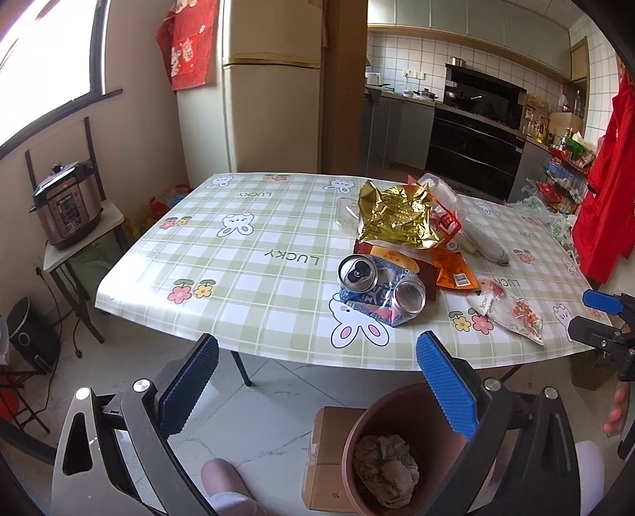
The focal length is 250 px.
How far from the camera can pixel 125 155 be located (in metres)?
0.84

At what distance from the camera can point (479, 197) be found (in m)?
1.96

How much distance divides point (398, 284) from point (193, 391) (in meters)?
0.28

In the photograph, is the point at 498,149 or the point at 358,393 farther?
the point at 498,149

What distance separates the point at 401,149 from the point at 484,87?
1.25 metres

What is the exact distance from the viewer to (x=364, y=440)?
392 millimetres

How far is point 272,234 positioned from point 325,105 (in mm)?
868

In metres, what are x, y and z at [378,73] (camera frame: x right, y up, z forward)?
(0.685, 2.061, 2.103)

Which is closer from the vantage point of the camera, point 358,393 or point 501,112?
point 358,393

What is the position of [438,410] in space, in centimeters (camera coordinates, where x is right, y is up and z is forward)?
(22.9, -28.6, 35.5)

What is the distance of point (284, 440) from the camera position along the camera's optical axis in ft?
1.82

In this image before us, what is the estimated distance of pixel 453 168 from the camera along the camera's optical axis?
1995mm

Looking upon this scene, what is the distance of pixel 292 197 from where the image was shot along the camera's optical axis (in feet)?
1.97

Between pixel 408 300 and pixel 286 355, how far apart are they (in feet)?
0.56

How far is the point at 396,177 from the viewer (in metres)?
2.04

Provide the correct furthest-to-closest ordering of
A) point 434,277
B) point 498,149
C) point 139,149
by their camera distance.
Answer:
1. point 498,149
2. point 139,149
3. point 434,277

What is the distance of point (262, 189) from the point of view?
2.108 ft

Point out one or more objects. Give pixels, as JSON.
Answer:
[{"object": "red cloth", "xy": [188, 42]}]
